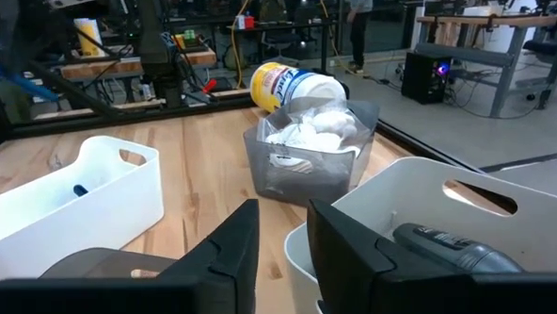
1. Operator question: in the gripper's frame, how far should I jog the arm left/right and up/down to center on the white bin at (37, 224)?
0.193 meters left and 0.079 meters down.
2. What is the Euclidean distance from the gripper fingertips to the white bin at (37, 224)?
About 0.239 meters.
